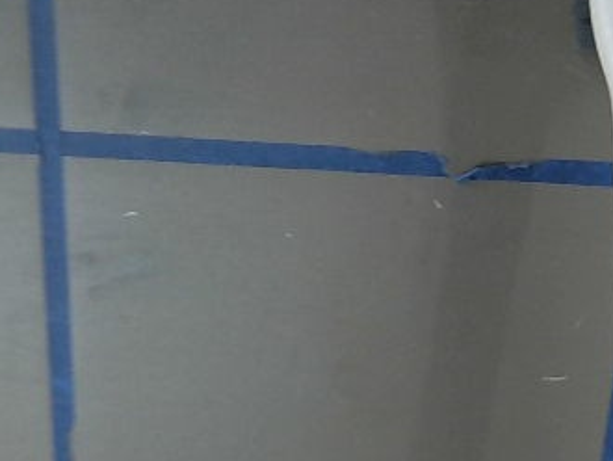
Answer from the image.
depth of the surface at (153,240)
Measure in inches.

14.2 in

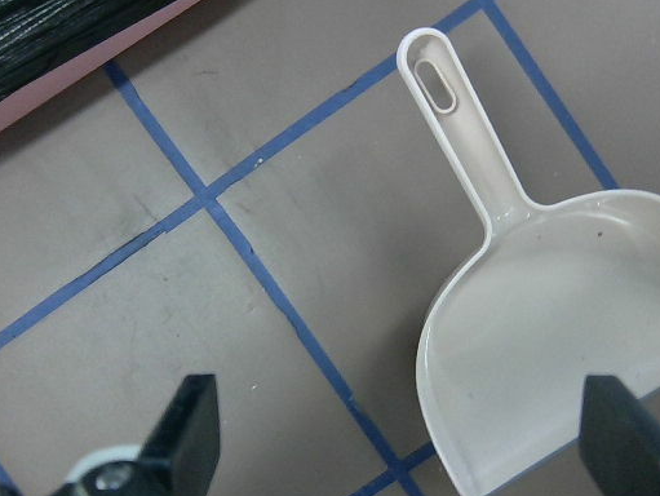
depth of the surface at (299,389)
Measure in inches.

16.7 in

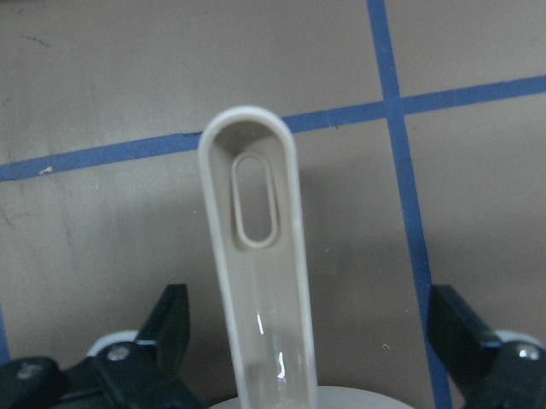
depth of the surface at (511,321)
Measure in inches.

8.7 in

